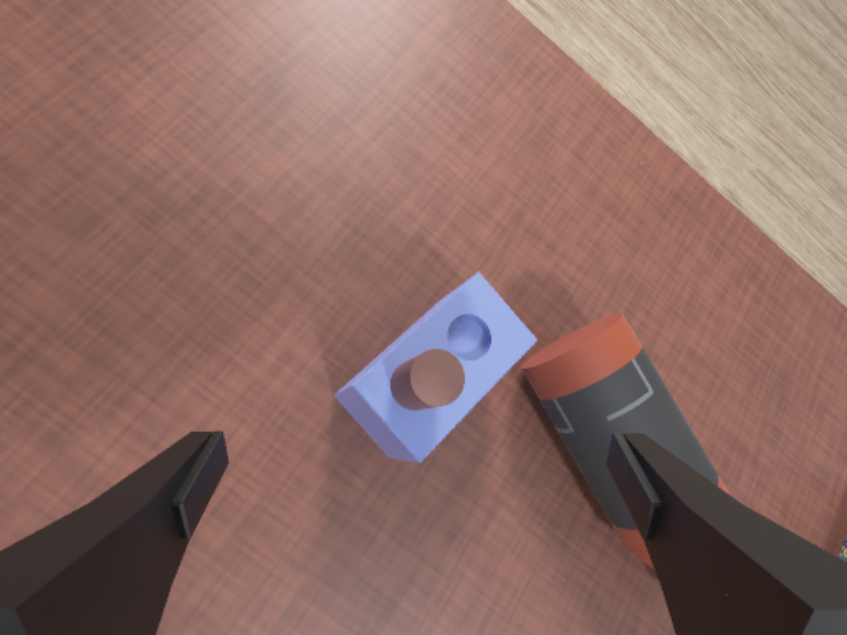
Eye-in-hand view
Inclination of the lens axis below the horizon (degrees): 68
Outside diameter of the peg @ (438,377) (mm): 17
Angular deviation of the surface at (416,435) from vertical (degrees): 90
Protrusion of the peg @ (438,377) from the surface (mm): 24
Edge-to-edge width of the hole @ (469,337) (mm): 17
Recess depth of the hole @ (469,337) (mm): 5
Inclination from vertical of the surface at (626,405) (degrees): 70
